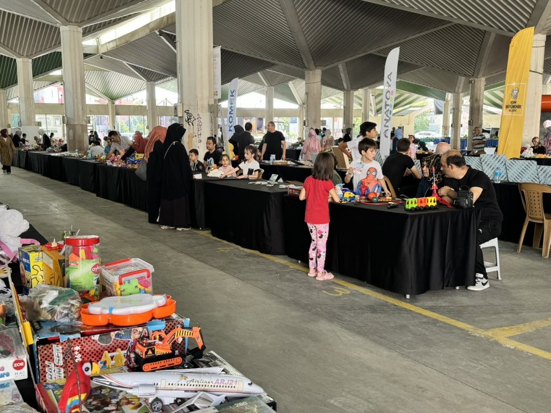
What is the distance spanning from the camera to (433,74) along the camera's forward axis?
3061cm

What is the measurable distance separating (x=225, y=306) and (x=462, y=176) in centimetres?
245

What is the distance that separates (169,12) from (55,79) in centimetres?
1879

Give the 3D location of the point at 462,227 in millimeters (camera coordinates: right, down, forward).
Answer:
(1590, 179, 4679)

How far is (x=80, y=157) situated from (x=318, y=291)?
10.6 meters

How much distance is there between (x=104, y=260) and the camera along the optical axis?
5768mm

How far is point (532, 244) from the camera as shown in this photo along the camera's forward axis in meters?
6.81

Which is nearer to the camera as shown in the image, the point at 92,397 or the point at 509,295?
the point at 92,397

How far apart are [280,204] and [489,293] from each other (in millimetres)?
2277

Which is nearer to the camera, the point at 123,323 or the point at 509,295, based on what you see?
the point at 123,323

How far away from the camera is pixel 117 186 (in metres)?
10.3

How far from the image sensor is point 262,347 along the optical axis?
3501mm

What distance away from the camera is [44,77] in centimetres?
3646

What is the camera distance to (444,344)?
3610 mm

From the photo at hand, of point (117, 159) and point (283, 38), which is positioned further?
point (283, 38)

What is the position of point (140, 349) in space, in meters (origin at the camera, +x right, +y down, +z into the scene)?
(-0.52, 0.55, 2.03)

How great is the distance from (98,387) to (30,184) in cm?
1326

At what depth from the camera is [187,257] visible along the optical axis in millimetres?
5949

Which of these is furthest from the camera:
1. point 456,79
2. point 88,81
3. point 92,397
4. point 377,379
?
point 88,81

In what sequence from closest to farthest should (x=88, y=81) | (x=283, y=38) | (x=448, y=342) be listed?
(x=448, y=342) < (x=283, y=38) < (x=88, y=81)

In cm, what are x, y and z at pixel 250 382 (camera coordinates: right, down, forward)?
(-9, 62, 186)

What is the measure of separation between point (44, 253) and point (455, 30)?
815 inches

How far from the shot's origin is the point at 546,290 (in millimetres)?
4930
